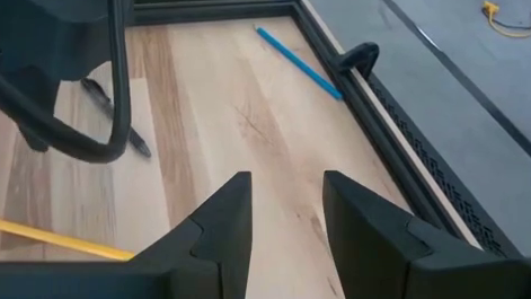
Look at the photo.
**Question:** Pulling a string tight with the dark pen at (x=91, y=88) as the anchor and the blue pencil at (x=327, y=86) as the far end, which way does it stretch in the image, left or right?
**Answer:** right

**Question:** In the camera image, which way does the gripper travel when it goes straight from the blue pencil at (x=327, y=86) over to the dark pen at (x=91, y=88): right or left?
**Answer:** left

